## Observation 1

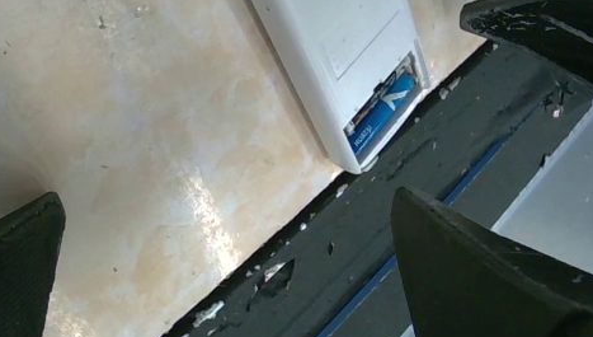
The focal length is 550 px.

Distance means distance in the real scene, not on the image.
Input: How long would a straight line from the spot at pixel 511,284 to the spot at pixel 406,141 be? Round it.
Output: approx. 17 cm
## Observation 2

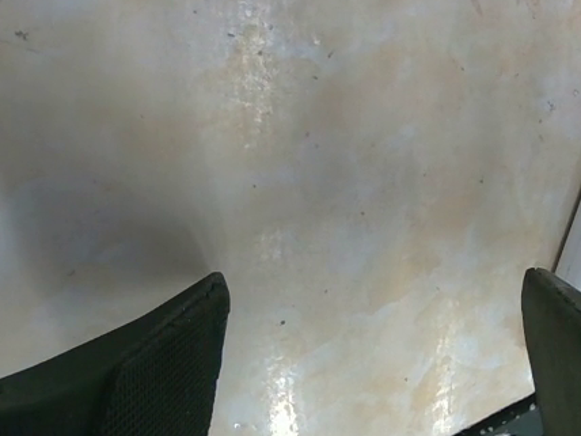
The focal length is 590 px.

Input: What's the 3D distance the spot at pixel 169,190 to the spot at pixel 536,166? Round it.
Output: approx. 13 cm
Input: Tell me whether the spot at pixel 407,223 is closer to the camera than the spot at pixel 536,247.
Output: yes
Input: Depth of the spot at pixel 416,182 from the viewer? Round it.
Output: approx. 18 cm
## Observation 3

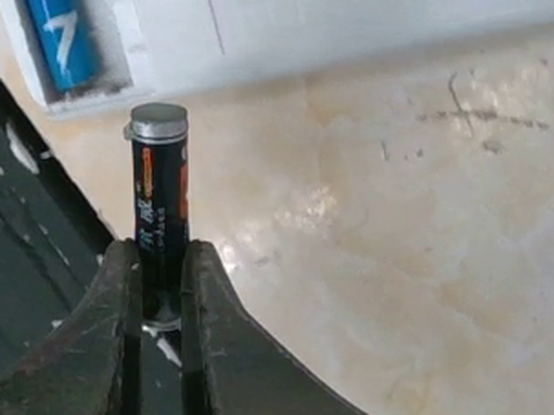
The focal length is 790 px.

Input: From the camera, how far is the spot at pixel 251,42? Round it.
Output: approx. 17 cm
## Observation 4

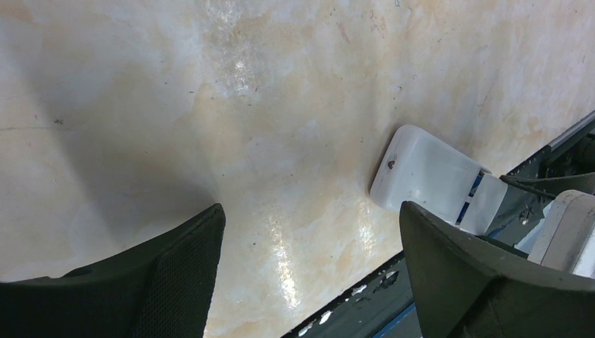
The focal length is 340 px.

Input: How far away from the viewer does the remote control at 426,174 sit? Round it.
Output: approx. 22 cm
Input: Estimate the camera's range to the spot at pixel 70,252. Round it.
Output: approx. 13 cm
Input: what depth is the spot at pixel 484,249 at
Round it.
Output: approx. 9 cm
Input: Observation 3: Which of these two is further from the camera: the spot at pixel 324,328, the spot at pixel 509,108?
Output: the spot at pixel 324,328
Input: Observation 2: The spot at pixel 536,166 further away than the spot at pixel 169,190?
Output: yes
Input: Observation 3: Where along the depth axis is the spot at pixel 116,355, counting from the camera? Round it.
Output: approx. 9 cm
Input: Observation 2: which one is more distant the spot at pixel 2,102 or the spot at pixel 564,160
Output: the spot at pixel 564,160
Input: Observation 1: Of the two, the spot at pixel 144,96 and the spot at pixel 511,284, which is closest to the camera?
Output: the spot at pixel 511,284
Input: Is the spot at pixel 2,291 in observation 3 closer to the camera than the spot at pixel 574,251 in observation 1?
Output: yes
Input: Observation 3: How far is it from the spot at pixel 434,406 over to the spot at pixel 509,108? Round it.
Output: approx. 8 cm
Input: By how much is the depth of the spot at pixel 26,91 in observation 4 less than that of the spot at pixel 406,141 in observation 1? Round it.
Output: 16 cm
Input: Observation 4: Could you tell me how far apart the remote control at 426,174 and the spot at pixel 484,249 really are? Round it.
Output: approx. 13 cm
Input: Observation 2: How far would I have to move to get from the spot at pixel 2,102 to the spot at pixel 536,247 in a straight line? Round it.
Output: approx. 18 cm
